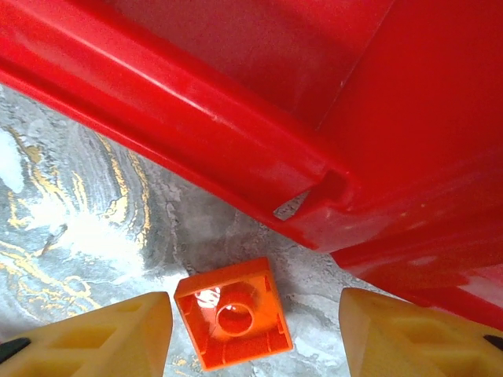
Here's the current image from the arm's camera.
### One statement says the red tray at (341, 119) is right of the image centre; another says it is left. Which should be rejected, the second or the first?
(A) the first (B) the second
(B) the second

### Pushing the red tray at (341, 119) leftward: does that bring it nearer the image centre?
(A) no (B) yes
(B) yes

